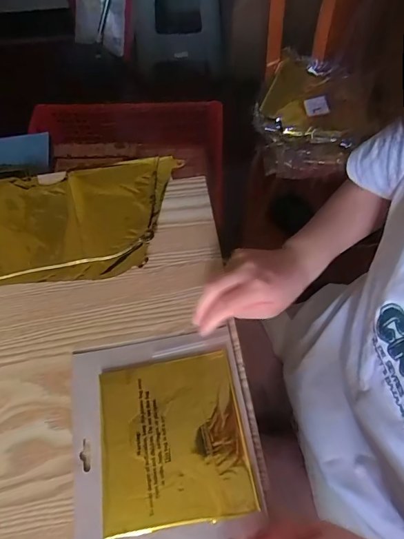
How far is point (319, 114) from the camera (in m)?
0.832
